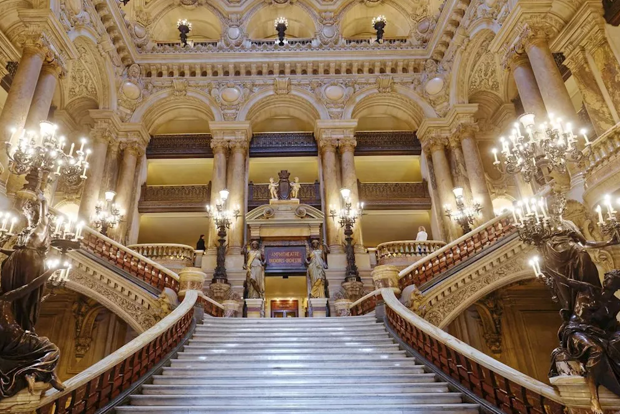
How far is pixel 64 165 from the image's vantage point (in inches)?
192

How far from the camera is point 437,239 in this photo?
1490 centimetres

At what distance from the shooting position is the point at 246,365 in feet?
19.3

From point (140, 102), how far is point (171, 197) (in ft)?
14.2

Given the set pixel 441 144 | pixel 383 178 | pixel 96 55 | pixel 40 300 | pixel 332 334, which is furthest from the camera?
pixel 383 178

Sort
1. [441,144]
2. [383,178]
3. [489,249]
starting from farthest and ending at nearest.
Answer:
[383,178], [441,144], [489,249]

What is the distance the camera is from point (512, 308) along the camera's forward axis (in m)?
12.2

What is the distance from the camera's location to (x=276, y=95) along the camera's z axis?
16.6 metres

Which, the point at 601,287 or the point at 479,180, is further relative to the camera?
the point at 479,180

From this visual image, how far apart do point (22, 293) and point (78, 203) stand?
1393cm

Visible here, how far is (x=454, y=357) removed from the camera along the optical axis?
18.5 feet

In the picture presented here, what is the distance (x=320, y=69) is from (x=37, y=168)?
569 inches

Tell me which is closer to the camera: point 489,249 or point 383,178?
point 489,249

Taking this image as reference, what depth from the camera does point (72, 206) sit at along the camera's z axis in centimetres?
1549

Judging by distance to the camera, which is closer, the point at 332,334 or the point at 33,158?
the point at 33,158

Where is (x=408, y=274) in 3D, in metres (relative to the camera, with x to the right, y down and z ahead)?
(2.38, 1.67, 9.50)

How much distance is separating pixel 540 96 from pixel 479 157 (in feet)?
14.3

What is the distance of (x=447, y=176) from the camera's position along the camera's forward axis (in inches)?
608

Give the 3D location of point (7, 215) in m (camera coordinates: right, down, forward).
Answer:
(-3.51, 0.10, 4.08)

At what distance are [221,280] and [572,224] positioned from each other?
925 centimetres

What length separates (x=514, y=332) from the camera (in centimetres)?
1204

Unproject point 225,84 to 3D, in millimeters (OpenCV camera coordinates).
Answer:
(-3782, -5421, 16475)

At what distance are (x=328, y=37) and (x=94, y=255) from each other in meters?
14.6
